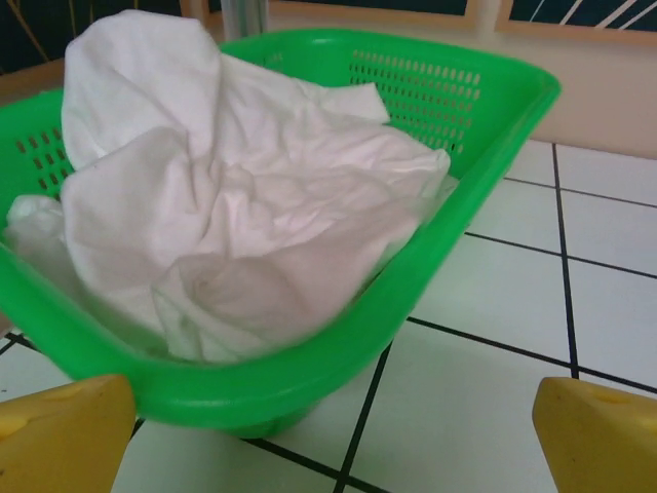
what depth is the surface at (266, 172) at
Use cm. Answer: 30.1 cm
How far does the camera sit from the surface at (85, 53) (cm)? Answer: 24.4 cm
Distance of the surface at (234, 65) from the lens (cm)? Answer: 32.3 cm
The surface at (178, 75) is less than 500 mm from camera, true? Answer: yes
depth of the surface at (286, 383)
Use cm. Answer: 10.4 cm
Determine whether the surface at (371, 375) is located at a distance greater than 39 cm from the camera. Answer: no
